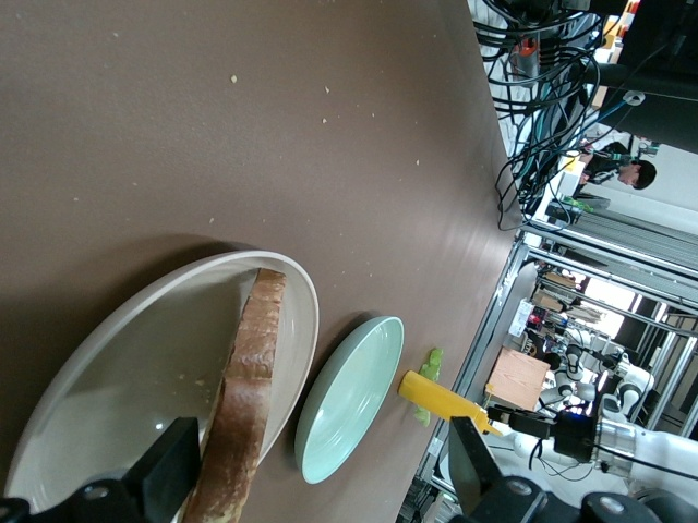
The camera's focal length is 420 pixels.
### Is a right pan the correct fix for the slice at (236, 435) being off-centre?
No

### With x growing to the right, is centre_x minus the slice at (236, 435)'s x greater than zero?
Yes

